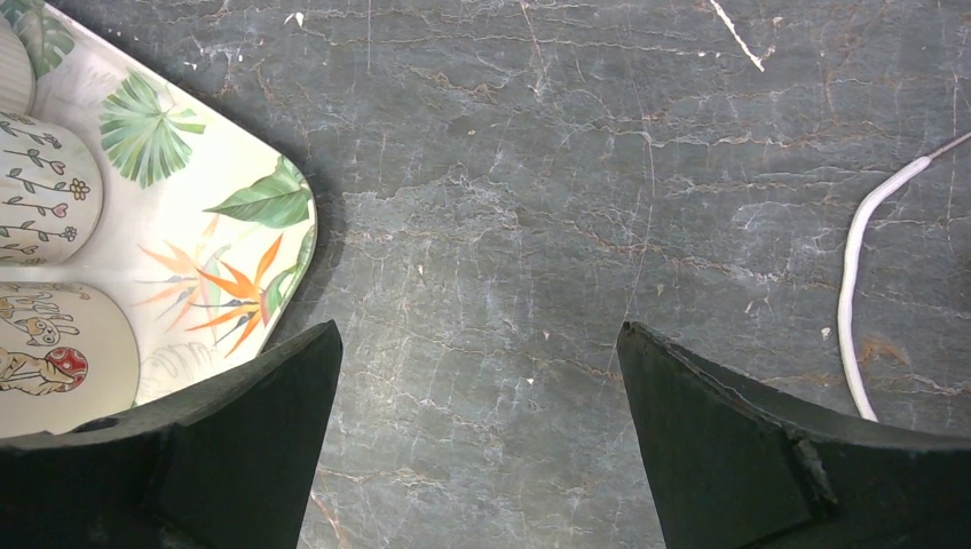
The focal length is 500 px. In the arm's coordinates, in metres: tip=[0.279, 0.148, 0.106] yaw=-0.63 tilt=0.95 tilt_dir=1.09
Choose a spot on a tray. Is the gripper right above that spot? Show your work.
Tray: at (197, 252)
Where the gripper would land: (522, 318)
Gap right in the picture ≈ -0.185 m
Gap up in the picture ≈ 0.037 m
Picture right, in the arm's axes = (cos(yaw), sin(yaw)) = (cos(-0.63), sin(-0.63)) = (0.808, -0.589)
Picture up, in the arm's axes = (-sin(yaw), cos(yaw)) = (0.589, 0.808)
Move = gap right × picture right + gap up × picture up = -0.185 × (0.808, -0.589) + 0.037 × (0.589, 0.808) = (-0.128, 0.139) m
New position = tip + move = (0.279, 0.148) + (-0.128, 0.139) = (0.151, 0.287) m
Length of the move = √((-0.128)² + 0.139²) = 0.189 m
Lined up (within 0.02 m)? 0.189 ≥ 0.02, so no
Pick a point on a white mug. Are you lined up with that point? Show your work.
White mug: at (52, 189)
Where the gripper would land: (522, 318)
Gap right in the picture ≈ -0.245 m
Gap up in the picture ≈ 0.069 m
Picture right, in the arm's axes = (cos(yaw), sin(yaw)) = (cos(-0.63), sin(-0.63)) = (0.808, -0.589)
Picture up, in the arm's axes = (-sin(yaw), cos(yaw)) = (0.589, 0.808)
Move = gap right × picture right + gap up × picture up = -0.245 × (0.808, -0.589) + 0.069 × (0.589, 0.808) = (-0.157, 0.200) m
New position = tip + move = (0.279, 0.148) + (-0.157, 0.200) = (0.122, 0.348) m
Length of the move = √((-0.157)² + 0.200²) = 0.254 m
Lined up (within 0.02 m)? 0.254 ≥ 0.02, so no
